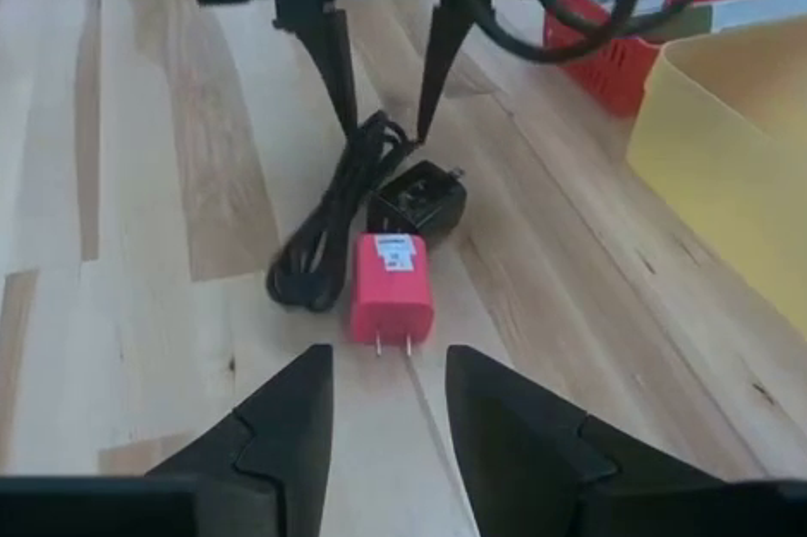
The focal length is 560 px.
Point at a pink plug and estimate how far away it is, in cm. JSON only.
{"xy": [390, 287], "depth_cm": 23.0}
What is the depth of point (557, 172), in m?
0.328
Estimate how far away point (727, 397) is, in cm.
24.1
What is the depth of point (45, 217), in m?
0.293
